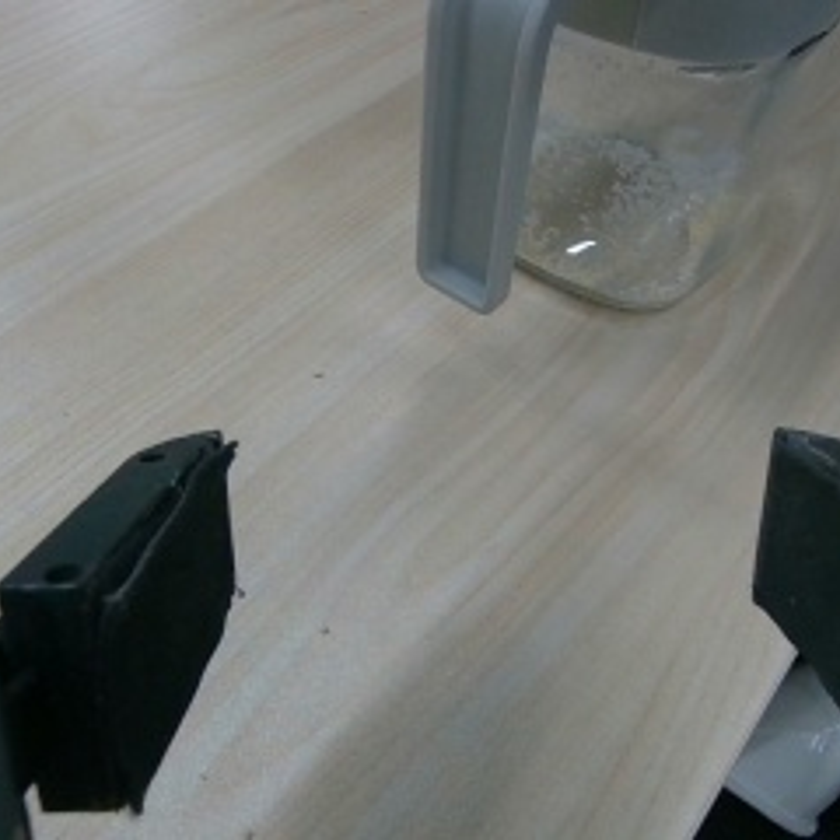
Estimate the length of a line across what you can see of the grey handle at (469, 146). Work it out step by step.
Actual span ≈ 2.1 cm
Opposite edges: (424, 138), (528, 157)
Span in the image = sqrt((528 - 424)^2 + (157 - 138)^2) = 106 px
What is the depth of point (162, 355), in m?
0.190
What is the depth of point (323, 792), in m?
0.130
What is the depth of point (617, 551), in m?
0.159
